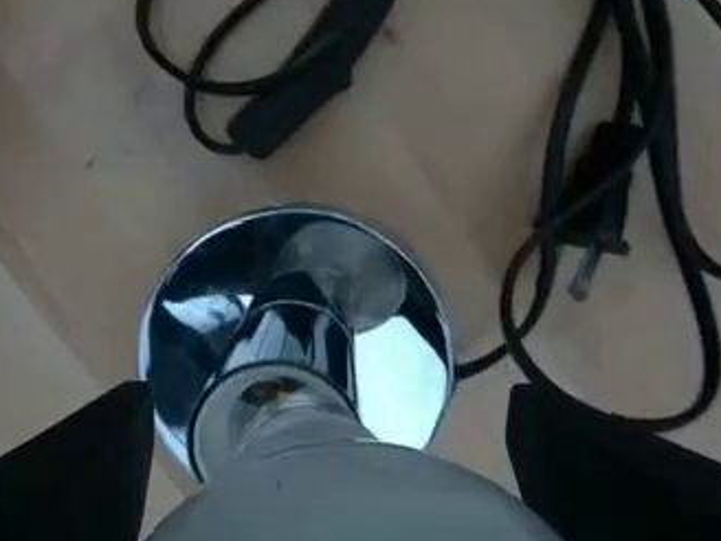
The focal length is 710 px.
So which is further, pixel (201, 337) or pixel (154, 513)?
Pixel (154, 513)
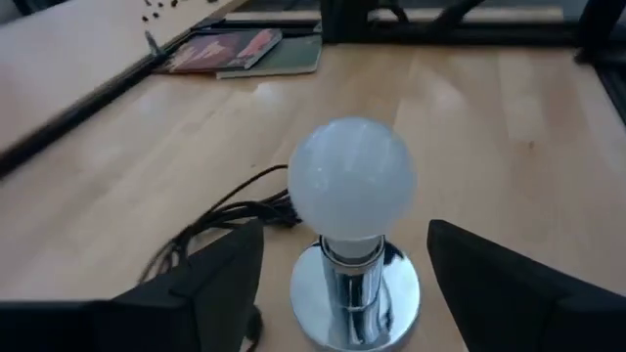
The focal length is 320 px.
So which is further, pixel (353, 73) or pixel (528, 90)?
Pixel (353, 73)
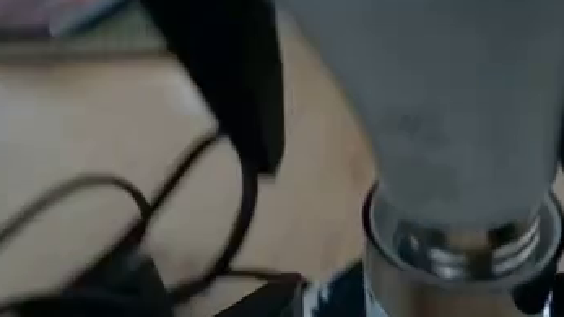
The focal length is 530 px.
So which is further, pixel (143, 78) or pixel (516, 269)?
Pixel (143, 78)
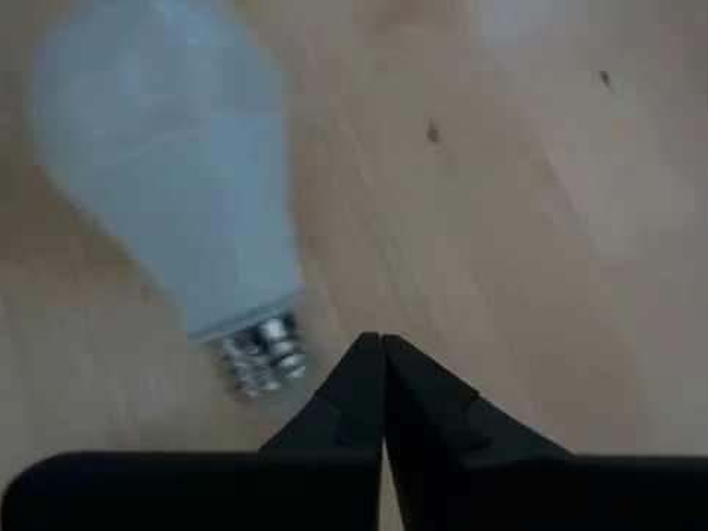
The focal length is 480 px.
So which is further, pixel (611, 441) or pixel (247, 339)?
Pixel (611, 441)
